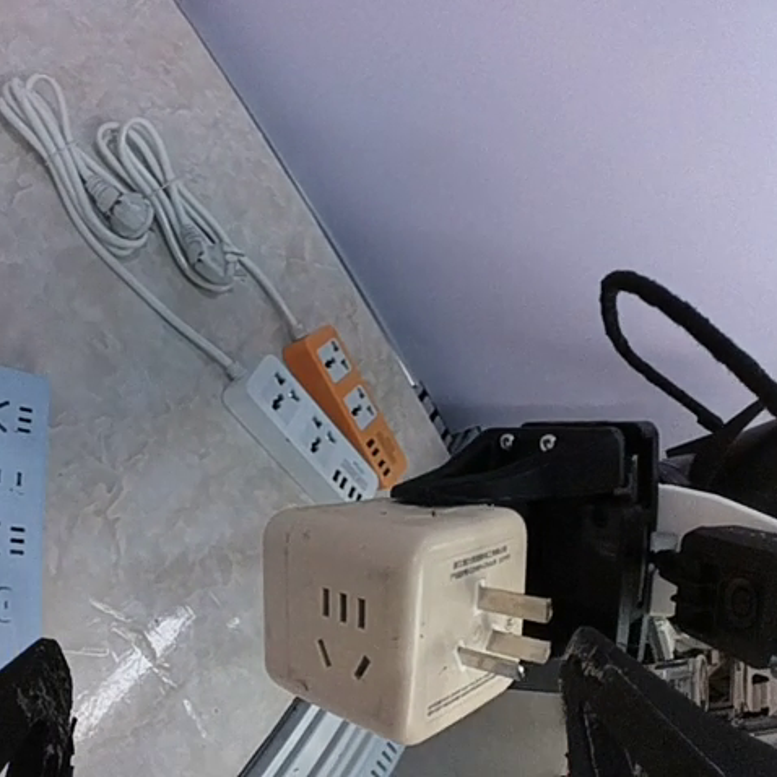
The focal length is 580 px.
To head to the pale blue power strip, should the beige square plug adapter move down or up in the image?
up

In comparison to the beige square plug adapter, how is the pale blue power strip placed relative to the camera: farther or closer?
farther

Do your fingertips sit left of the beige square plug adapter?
yes

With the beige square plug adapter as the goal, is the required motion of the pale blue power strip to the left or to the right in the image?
right

